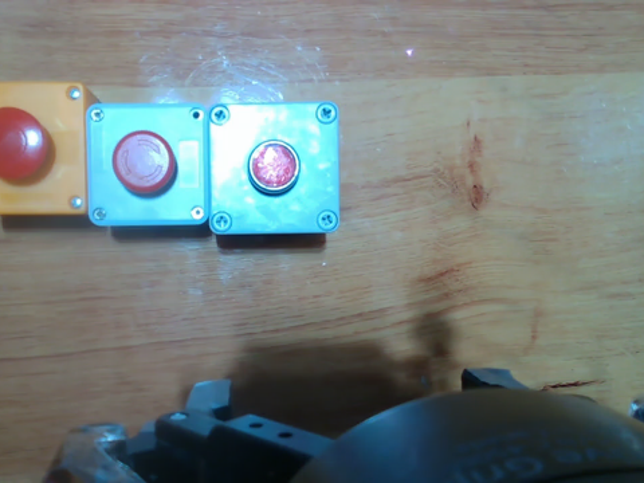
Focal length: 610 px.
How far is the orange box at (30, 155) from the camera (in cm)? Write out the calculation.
Real size ≈ 7.8 cm
Edges: (30, 82), (30, 213)
Apparent size = 213 - 82 = 131 px
Depth = focal length × real size / apparent size = 610 × 7.8 / 131 = 36.3 cm
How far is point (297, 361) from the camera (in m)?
0.430
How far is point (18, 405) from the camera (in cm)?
43.2
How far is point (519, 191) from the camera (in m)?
0.427
